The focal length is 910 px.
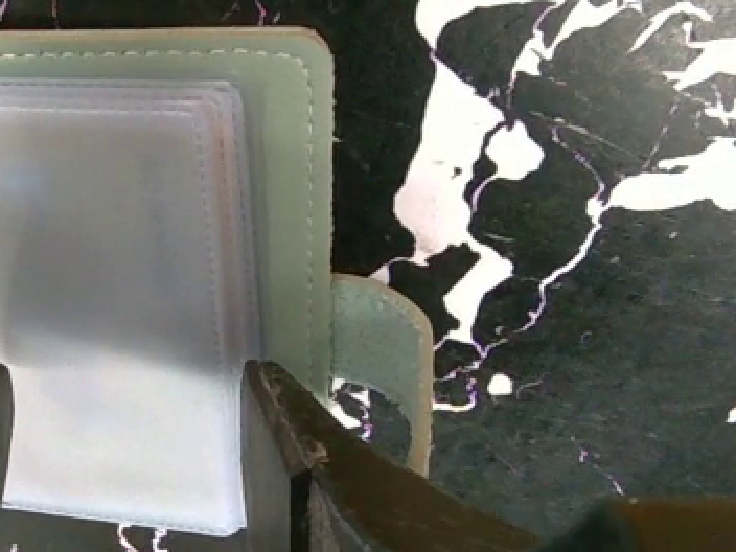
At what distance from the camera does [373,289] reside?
0.145 metres

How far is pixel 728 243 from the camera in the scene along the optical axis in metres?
0.136

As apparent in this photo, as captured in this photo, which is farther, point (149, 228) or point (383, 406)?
point (383, 406)

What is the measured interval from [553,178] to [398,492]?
0.190ft

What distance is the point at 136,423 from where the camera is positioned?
16.8 cm

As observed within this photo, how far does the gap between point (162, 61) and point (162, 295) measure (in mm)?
41

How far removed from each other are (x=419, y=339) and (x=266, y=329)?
2.5 cm

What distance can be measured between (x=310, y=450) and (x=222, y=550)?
10.5 centimetres

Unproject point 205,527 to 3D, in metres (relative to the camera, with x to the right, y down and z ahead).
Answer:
(-0.034, 0.053, 0.188)

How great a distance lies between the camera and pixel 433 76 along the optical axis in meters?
0.124

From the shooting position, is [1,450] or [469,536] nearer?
[469,536]

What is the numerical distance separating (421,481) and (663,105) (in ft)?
0.197

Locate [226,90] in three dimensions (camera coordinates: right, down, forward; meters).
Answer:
(-0.020, -0.026, 0.126)

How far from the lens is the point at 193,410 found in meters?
0.164

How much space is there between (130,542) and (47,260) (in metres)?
0.082

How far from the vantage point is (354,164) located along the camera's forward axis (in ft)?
0.437

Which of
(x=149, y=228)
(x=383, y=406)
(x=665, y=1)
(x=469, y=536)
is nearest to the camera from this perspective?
(x=469, y=536)

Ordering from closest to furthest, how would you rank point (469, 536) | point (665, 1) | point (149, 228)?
point (469, 536) → point (665, 1) → point (149, 228)

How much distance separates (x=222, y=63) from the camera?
12.4 cm

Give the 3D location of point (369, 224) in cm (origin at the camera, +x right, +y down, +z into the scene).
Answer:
(-0.1, -0.8, 13.9)

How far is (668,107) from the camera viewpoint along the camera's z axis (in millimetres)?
125

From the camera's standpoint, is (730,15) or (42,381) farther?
(42,381)

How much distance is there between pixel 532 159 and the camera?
0.131 metres
